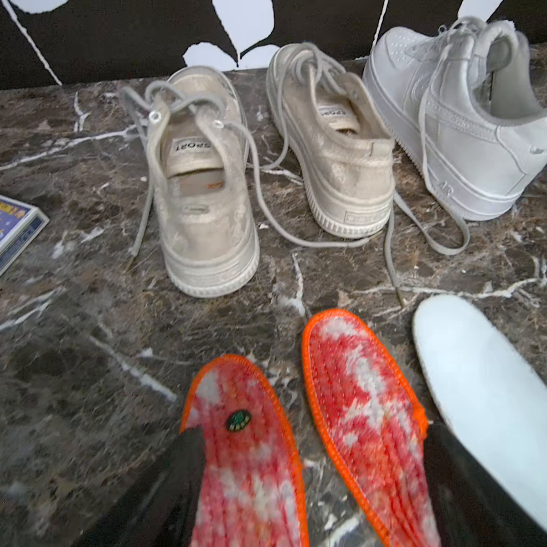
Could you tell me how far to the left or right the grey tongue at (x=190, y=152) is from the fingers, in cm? From here, 10.1 centimetres to the left.
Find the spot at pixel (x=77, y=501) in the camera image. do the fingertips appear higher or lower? In the camera image, the fingertips appear higher than the spot at pixel (x=77, y=501).
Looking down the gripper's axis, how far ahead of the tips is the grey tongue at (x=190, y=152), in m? 0.214 metres forward.
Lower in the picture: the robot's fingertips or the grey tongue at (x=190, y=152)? The robot's fingertips are lower in the picture.
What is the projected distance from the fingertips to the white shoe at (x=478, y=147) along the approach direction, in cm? 22.4 centimetres more.
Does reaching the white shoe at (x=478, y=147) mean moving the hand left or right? That's right.
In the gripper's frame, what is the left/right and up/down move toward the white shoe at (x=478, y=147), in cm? It's 15.1 centimetres to the right and 5.2 centimetres up.
